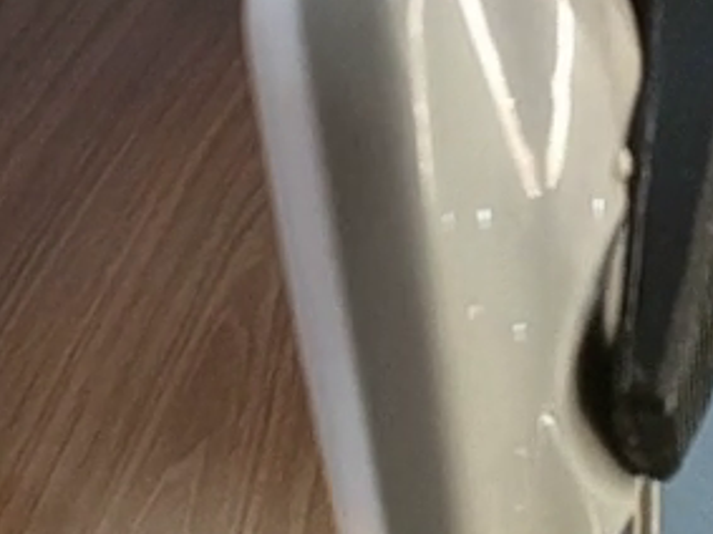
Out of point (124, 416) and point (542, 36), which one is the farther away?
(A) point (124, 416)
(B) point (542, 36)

(A)

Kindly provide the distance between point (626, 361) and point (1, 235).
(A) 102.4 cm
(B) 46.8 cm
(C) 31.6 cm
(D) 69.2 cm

(C)

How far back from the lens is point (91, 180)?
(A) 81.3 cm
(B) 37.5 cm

(B)

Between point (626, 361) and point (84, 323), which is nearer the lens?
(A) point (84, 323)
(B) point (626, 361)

(B)

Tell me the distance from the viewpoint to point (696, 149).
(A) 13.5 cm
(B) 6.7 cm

(B)

